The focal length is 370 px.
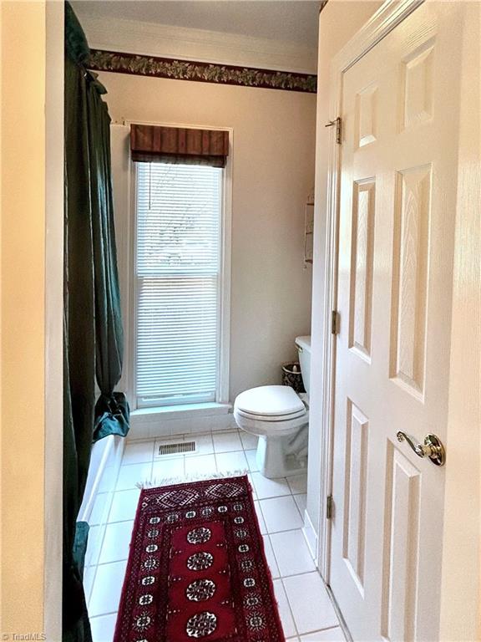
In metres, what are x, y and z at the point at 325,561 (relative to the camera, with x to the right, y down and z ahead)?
(0.34, 0.97, 1.48)

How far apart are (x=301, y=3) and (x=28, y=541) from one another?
8.96 feet

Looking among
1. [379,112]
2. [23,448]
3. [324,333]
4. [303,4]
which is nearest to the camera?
[23,448]

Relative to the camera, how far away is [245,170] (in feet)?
8.45

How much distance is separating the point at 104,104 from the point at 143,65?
22.4 inches

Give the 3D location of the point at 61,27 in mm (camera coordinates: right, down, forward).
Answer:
(-357, -585, 728)

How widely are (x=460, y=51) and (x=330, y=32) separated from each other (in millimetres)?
917

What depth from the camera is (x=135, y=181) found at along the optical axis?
8.05 ft

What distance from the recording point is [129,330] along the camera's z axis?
99.8 inches

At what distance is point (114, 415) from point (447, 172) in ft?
6.58

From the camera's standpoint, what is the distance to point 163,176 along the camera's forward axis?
2.48 metres

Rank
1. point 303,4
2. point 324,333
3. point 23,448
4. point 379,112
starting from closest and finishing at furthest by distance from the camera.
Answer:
1. point 23,448
2. point 379,112
3. point 324,333
4. point 303,4

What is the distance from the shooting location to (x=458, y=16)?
70 cm

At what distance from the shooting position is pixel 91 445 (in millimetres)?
1425

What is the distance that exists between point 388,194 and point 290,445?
1.64 metres

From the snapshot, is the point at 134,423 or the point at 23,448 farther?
the point at 134,423

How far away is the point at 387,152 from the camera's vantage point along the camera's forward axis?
1.02 meters

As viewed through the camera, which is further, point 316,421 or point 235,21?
point 235,21

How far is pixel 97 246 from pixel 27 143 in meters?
1.22

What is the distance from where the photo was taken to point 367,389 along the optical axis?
1161 millimetres

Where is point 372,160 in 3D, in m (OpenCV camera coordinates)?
(0.40, -0.49, 1.11)

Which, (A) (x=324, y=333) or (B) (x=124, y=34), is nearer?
(A) (x=324, y=333)

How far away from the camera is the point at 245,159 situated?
8.41ft
